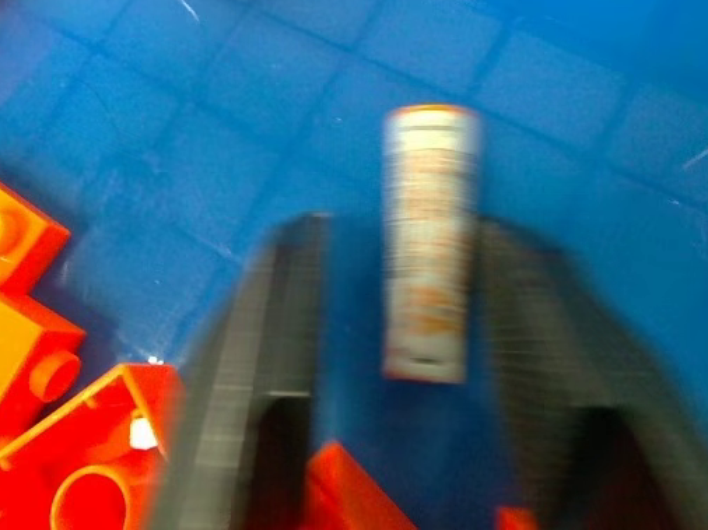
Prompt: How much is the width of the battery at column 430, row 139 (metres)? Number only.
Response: 0.015

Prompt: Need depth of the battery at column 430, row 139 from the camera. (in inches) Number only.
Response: 4.1

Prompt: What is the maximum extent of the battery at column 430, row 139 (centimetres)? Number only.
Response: 5.1

